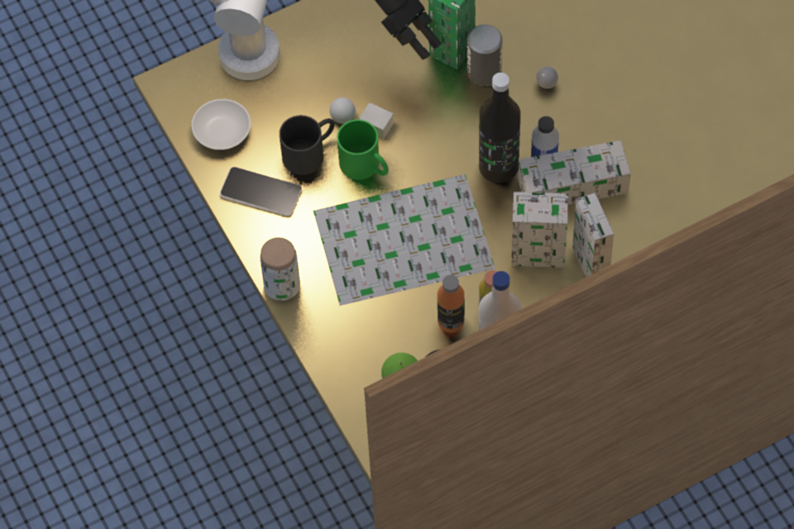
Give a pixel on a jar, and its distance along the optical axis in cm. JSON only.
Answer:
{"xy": [279, 269], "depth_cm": 466.2}

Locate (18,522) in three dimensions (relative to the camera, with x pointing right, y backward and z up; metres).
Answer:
(-0.780, -5.344, -0.533)

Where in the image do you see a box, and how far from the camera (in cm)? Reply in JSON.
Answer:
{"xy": [591, 235], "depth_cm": 462.2}

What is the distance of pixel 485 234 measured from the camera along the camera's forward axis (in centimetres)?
482.6

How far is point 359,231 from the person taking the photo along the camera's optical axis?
4835 mm

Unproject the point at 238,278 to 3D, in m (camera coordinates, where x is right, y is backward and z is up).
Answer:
(-0.342, -5.607, -0.030)

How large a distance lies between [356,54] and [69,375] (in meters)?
1.012

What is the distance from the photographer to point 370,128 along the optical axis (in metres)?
4.849

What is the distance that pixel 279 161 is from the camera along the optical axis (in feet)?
16.114

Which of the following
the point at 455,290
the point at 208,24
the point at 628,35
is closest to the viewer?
the point at 455,290

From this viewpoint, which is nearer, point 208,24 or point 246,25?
point 246,25

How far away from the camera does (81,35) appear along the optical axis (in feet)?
19.412

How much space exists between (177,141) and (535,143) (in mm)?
688

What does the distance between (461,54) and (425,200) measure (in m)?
0.312

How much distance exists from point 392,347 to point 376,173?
35.8cm

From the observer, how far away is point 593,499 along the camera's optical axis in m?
5.117

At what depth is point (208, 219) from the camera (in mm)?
5678

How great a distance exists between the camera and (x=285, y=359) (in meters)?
5.511
